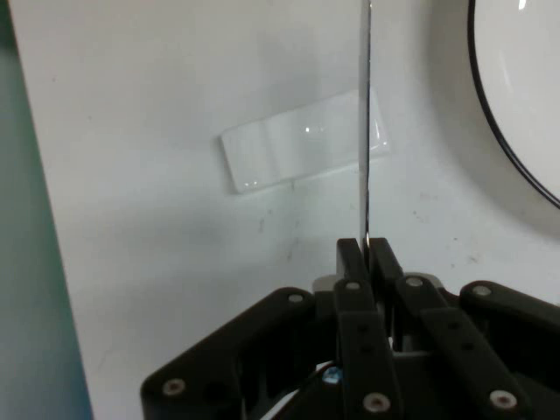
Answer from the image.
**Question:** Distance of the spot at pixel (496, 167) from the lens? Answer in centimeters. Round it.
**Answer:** About 24 cm

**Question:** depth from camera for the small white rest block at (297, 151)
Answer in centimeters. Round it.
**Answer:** About 25 cm

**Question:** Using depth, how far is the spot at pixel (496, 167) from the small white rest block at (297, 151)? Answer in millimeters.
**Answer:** About 91 mm

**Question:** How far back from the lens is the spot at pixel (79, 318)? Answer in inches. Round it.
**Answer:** About 11 in

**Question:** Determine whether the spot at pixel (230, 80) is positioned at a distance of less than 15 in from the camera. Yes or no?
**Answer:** Yes

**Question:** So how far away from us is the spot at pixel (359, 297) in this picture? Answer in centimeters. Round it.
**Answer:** About 14 cm

